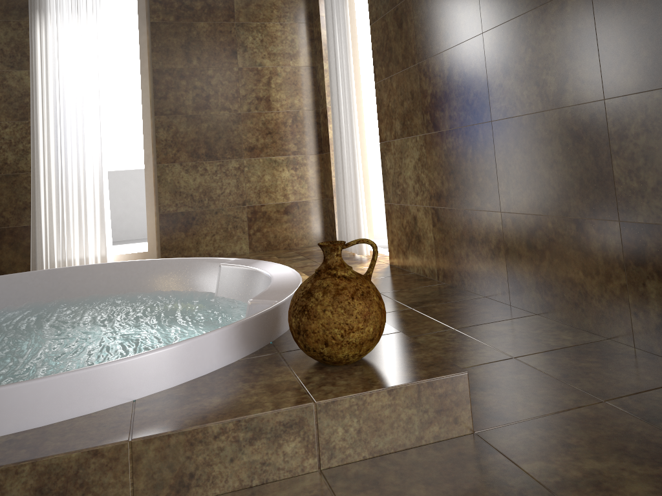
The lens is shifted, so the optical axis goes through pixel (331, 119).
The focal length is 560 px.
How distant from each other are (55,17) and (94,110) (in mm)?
725

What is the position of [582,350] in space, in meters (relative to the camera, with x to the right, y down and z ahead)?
(0.72, 0.66, 1.60)

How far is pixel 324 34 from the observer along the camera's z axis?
4371 millimetres

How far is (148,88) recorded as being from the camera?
4.23 meters

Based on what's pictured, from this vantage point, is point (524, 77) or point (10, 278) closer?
point (524, 77)

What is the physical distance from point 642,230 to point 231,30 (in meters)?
3.41

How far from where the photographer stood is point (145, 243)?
577cm

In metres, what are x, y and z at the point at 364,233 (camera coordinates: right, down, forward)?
(0.21, 0.72, 3.53)

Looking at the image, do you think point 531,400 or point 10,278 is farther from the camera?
point 10,278

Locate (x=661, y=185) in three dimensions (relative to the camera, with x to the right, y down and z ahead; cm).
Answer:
(87, 18, 148)

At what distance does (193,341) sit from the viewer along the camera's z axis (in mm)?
1258

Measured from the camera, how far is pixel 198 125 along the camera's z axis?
4.20m

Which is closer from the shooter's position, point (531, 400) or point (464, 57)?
point (531, 400)

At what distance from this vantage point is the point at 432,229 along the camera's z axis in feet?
8.96

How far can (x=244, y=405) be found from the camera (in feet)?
3.55

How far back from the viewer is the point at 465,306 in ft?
7.15

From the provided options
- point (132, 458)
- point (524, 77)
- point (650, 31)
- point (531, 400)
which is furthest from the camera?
point (524, 77)

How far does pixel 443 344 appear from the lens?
1.74 m

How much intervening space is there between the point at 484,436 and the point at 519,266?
1021 mm

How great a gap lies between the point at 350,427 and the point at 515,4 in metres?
1.53

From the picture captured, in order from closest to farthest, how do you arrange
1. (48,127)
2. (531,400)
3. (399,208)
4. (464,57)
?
(531,400) → (464,57) → (399,208) → (48,127)

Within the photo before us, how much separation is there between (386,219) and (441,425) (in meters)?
2.13

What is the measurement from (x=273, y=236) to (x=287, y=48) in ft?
4.88
